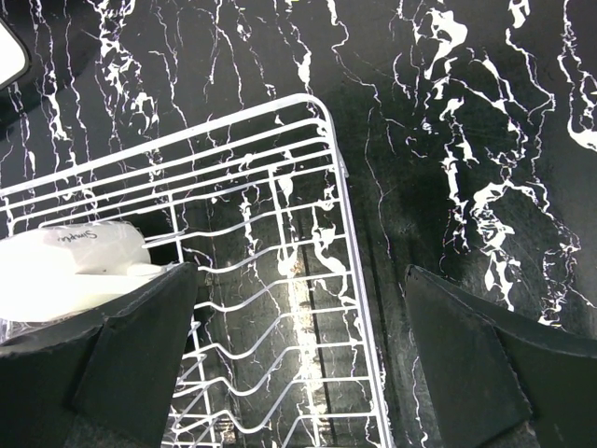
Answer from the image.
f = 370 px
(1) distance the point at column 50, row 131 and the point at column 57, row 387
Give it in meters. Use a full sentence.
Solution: The point at column 50, row 131 and the point at column 57, row 387 sit about 0.485 m from each other.
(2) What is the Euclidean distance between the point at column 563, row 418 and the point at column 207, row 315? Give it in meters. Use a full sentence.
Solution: A string stretched from the point at column 563, row 418 to the point at column 207, row 315 would measure 0.348 m.
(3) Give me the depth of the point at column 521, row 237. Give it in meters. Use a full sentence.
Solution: The distance from the camera to the point at column 521, row 237 is 0.282 m.
